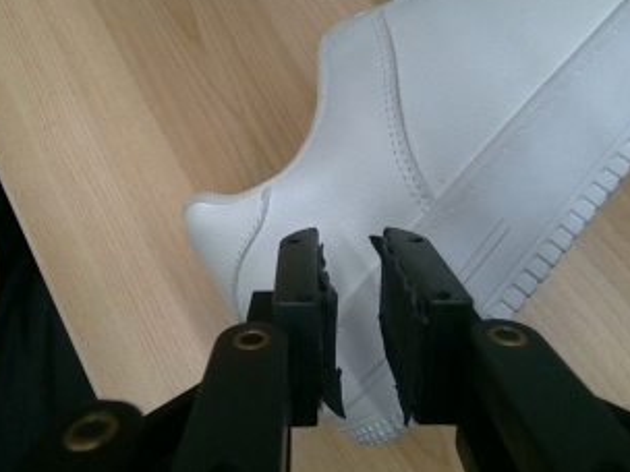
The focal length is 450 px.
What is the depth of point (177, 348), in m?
0.20
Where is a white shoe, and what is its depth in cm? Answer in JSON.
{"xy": [504, 90], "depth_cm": 12.7}
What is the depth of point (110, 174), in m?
0.22
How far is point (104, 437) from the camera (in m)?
0.05
